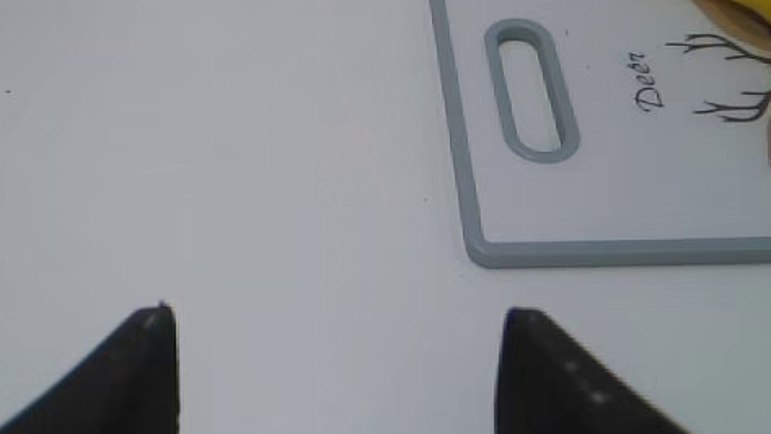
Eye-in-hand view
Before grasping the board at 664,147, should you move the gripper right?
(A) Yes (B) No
A

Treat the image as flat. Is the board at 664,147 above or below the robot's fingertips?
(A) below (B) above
B

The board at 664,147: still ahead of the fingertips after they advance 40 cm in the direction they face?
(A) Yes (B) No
B

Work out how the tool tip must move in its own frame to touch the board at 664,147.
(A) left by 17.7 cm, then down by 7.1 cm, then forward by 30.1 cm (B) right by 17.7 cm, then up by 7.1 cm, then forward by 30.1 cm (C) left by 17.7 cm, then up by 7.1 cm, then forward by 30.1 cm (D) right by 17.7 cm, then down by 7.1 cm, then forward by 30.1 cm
D

